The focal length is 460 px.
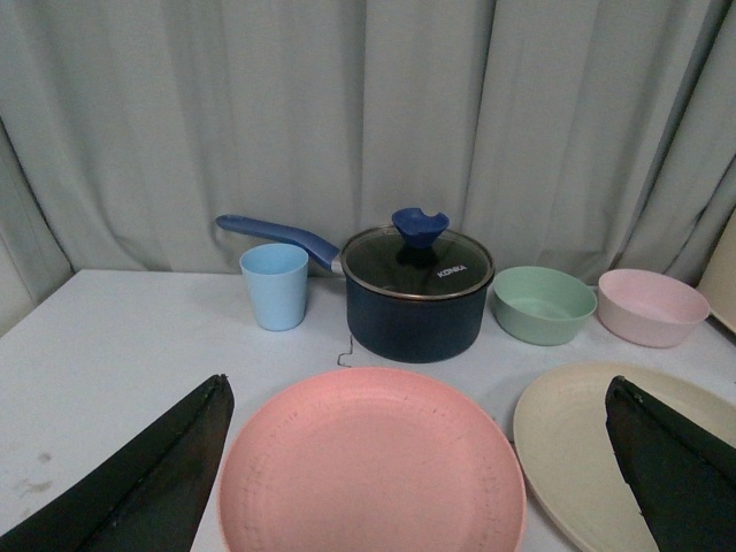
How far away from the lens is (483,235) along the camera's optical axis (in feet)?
1.92

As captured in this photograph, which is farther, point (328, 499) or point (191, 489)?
point (328, 499)

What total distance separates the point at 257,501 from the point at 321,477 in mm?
53

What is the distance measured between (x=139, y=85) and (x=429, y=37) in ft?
1.00

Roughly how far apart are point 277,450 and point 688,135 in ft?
1.80

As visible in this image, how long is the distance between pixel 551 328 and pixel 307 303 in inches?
11.70

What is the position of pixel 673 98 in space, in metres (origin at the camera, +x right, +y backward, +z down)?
(0.327, -0.486, -0.197)

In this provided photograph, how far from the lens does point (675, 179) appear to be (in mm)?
540

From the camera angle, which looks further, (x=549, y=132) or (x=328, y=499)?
(x=549, y=132)

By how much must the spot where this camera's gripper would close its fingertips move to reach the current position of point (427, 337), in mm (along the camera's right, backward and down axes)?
(53, -376, 36)

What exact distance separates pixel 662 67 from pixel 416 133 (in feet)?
0.86

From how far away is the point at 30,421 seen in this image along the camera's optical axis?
0.42 m

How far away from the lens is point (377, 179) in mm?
544

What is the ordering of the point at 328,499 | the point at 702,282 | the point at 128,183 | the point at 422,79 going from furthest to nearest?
the point at 702,282, the point at 128,183, the point at 422,79, the point at 328,499

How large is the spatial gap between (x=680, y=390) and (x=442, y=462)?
253mm

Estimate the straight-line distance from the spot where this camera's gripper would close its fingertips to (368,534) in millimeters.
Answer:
279

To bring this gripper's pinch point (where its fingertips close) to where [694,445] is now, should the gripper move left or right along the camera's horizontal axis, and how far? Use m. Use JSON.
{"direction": "right", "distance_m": 0.046}

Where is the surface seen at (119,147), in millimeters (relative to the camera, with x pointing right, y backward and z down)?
(-292, -536, -159)

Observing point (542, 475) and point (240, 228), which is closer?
point (542, 475)

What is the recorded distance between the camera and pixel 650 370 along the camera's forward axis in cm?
45.4

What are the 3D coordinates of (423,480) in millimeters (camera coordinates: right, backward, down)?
(45, -368, 159)

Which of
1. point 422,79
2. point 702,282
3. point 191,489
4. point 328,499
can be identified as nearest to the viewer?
point 191,489

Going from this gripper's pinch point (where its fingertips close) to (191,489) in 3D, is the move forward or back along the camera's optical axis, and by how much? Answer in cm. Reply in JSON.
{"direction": "back", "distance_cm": 1.9}

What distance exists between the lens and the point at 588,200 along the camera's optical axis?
1.866 feet

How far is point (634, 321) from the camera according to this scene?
0.52 m

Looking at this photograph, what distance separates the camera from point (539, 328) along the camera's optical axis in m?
0.51

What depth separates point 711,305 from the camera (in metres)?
0.58
